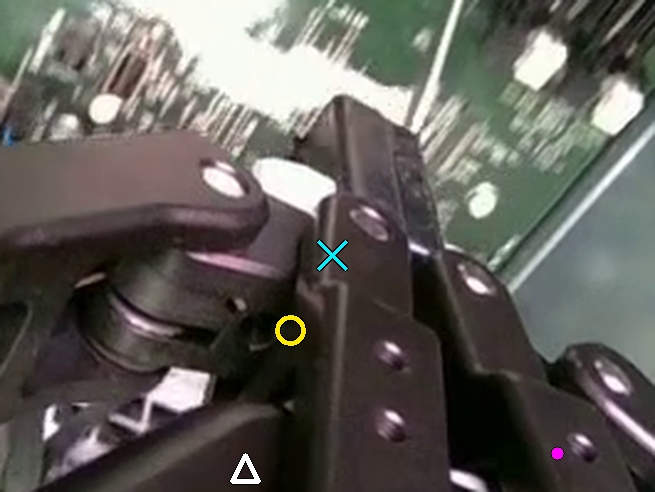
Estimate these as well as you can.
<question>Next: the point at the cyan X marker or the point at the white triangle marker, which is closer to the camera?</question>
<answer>The point at the white triangle marker</answer>
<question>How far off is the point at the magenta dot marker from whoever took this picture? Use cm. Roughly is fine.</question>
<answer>About 10 centimetres</answer>
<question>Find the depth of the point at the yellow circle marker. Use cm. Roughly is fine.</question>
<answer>About 11 centimetres</answer>
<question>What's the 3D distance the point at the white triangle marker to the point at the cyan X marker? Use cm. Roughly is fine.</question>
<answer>About 4 centimetres</answer>
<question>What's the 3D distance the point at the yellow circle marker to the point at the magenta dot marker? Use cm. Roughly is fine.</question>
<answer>About 3 centimetres</answer>
